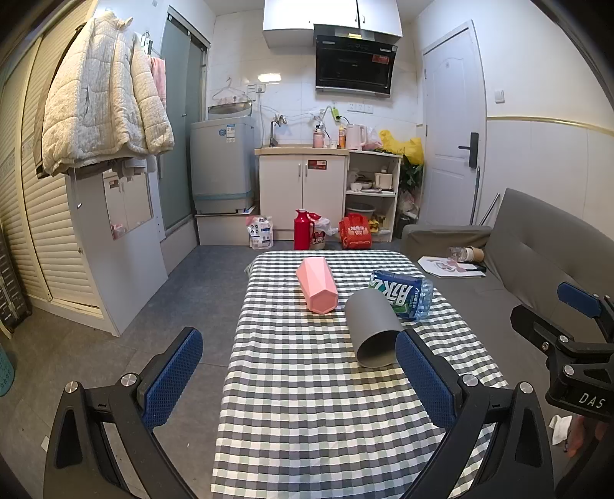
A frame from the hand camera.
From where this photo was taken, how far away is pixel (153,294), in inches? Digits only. 49
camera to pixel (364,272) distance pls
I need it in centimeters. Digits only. 51
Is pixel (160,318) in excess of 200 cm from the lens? no
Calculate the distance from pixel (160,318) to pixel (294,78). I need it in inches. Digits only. 89
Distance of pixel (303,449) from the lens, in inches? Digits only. 7
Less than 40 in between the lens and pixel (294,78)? no
